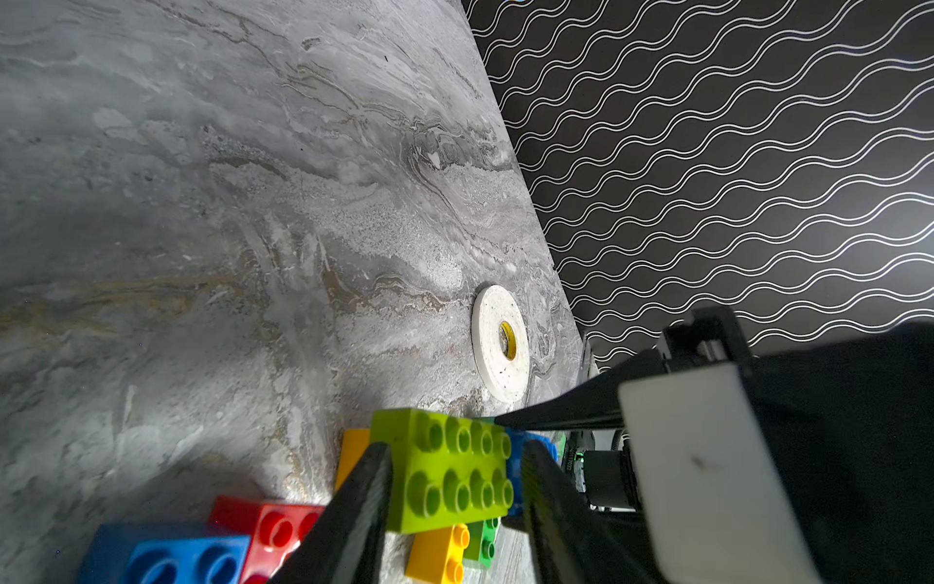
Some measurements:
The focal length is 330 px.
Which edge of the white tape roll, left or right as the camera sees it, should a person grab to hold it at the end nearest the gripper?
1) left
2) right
1) left
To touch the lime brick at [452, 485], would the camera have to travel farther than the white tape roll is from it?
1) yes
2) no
2) no
